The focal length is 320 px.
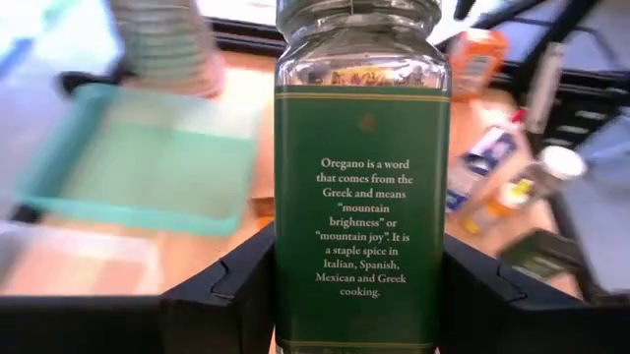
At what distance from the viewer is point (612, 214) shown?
4.957 feet

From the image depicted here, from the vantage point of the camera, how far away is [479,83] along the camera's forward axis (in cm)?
57.0

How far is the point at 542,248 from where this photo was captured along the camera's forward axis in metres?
0.36

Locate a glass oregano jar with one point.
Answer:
[359,187]

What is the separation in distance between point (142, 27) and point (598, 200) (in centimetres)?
199.1

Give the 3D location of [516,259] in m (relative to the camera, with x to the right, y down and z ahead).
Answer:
(0.249, 0.099, 0.397)

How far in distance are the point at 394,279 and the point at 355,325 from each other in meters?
0.01

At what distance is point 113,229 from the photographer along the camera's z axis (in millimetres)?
406

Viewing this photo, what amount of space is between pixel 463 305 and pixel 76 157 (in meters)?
0.53

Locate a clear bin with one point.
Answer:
(68, 261)

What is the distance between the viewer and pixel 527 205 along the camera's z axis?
1.498 feet

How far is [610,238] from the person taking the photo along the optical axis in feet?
4.72

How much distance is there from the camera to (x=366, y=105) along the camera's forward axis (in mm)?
77

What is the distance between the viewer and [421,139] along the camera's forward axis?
3.03 inches

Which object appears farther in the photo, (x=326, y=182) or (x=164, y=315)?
(x=326, y=182)

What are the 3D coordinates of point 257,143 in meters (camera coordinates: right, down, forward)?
(-0.095, -0.059, 0.504)

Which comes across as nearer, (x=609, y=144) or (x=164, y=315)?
(x=164, y=315)

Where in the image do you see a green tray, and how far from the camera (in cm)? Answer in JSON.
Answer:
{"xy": [148, 156], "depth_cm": 46.9}
